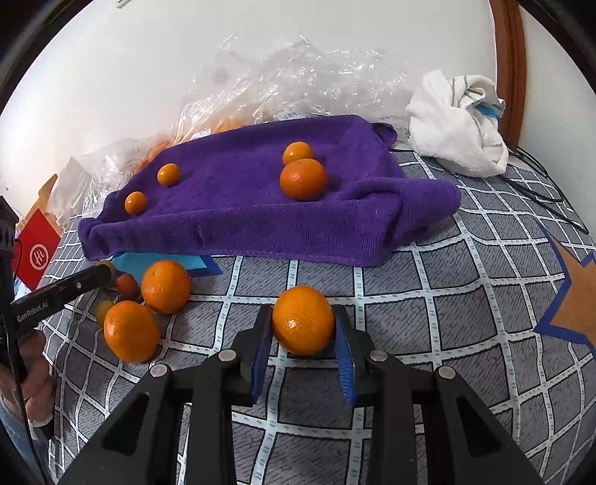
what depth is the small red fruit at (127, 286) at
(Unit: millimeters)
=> 151 millimeters, roughly.
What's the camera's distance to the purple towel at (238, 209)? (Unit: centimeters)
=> Around 15 centimeters.
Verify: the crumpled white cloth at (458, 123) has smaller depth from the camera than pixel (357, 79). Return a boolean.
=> true
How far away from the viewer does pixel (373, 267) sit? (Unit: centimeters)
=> Its depth is about 14 centimeters.
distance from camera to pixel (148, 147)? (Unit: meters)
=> That's 0.35 meters.
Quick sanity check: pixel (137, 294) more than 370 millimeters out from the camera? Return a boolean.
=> false
